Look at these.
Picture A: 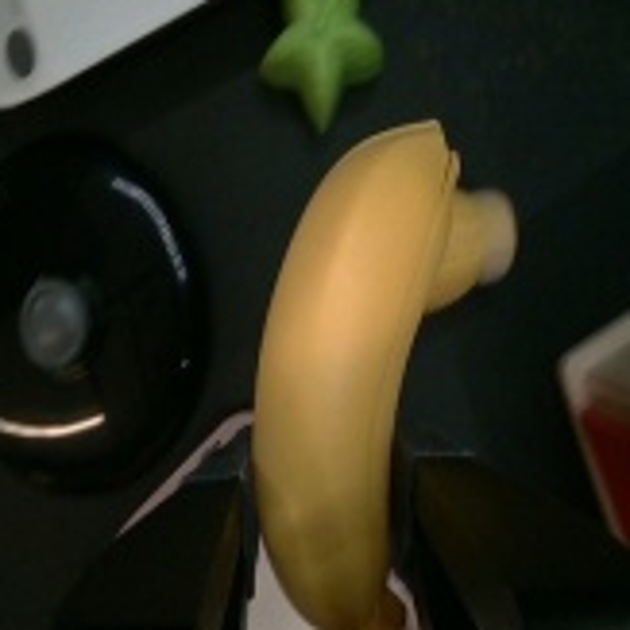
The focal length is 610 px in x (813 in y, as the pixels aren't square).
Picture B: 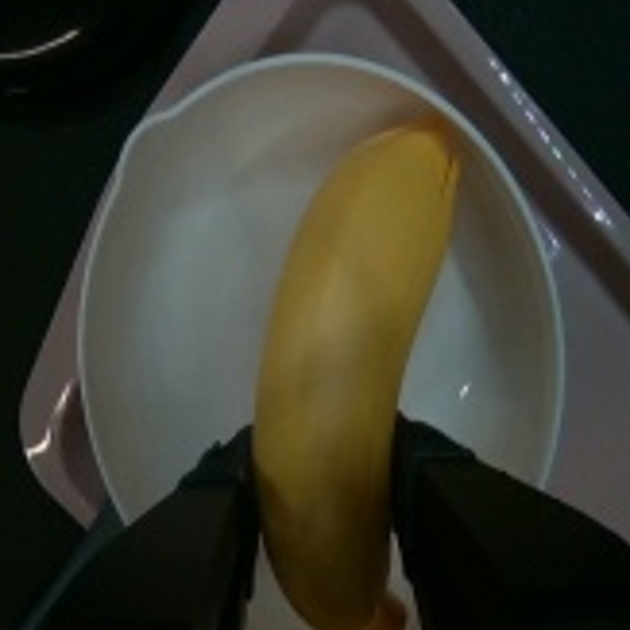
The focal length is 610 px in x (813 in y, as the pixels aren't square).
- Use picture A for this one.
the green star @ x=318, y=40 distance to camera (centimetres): 23.2
